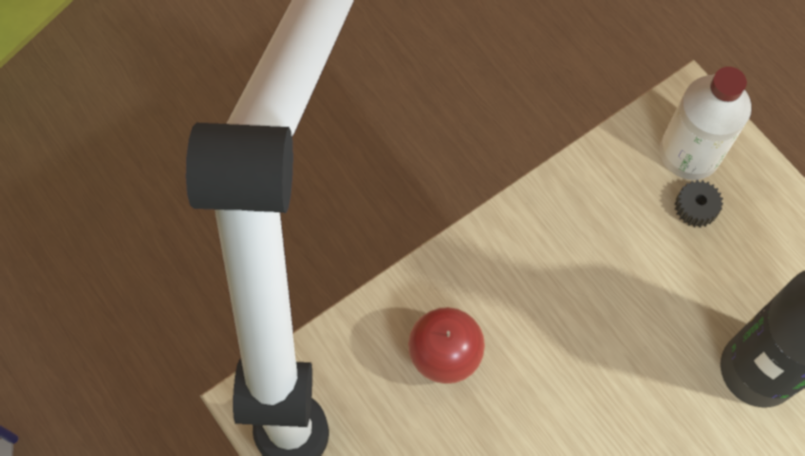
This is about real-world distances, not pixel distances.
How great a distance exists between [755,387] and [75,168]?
1422 mm

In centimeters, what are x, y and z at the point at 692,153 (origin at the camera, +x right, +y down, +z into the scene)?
(28.3, -7.3, 108.7)

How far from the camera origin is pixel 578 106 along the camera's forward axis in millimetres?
2108

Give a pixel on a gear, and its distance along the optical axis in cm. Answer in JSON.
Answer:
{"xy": [702, 197], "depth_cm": 111.5}

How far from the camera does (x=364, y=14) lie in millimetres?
2182

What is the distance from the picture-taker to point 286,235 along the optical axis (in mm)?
2012

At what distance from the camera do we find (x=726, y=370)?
1.047 meters

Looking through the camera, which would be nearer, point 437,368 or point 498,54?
point 437,368

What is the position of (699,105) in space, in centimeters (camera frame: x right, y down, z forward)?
(27.6, -11.4, 103.7)

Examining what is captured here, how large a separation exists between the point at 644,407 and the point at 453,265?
8.95 inches

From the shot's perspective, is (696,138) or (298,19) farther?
(696,138)

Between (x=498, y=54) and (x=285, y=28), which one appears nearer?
(x=285, y=28)

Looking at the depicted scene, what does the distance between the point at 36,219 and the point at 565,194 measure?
1.217 meters

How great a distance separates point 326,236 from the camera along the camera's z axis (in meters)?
2.011

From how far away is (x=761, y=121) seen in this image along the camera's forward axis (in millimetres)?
2098

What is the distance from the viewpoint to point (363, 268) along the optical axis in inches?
78.31

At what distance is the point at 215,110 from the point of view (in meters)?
2.104

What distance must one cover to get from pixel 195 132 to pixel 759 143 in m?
0.699
